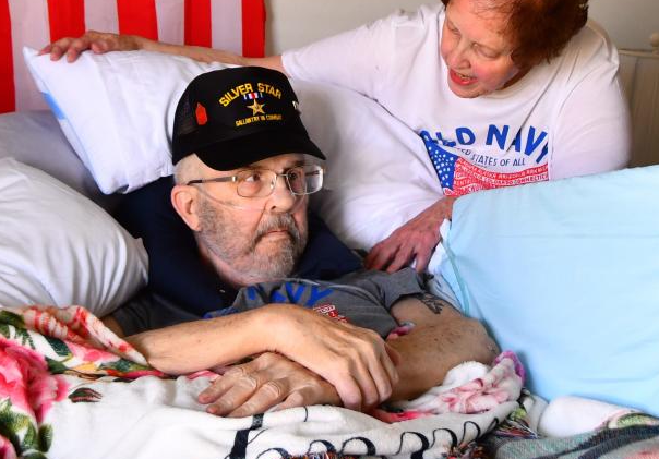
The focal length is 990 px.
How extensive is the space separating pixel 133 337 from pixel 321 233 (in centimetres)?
49

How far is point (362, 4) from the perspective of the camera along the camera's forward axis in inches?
99.2

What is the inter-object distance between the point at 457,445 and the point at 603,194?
438 mm

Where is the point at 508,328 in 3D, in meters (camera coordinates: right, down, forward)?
(0.27, 0.15, 1.52)

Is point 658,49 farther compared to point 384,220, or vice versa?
point 658,49

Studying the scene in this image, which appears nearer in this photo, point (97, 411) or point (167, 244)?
point (97, 411)

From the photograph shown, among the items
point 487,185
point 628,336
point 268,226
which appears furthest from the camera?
point 487,185

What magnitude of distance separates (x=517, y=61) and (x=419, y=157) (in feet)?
0.91

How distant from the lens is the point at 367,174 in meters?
1.95

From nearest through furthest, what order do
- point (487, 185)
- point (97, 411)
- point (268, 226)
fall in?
point (97, 411)
point (268, 226)
point (487, 185)

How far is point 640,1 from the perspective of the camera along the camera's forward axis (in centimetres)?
305

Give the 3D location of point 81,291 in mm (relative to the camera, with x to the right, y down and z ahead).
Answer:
(-367, 92, 1462)

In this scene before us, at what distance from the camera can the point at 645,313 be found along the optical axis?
1311 mm

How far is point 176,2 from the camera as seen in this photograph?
2217 mm

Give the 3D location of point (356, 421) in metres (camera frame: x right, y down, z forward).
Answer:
(0.03, 0.22, 1.15)

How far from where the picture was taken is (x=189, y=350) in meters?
1.34

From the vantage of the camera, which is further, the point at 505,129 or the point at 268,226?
the point at 505,129

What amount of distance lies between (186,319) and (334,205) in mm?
444

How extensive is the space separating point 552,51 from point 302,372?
935 mm

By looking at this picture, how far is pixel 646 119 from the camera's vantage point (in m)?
2.76

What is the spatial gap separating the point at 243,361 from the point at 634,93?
1822 mm

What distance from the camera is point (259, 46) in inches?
92.2

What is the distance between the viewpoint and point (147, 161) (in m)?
1.76
